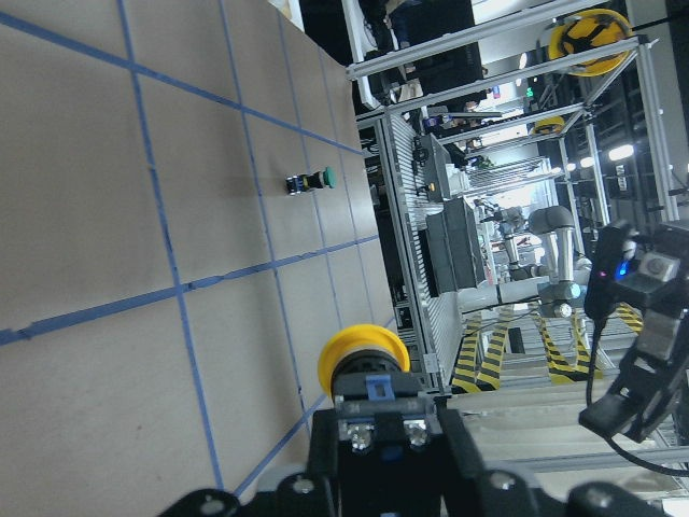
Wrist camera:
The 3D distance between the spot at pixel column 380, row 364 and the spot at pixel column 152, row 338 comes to 35.9 cm.
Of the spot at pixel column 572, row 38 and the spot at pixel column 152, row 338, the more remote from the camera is the spot at pixel column 572, row 38.
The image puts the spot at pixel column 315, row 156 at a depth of 103.7 cm.
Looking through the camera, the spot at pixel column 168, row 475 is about 46.8 cm away.
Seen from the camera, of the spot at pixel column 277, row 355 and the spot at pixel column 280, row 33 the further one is the spot at pixel column 280, row 33.
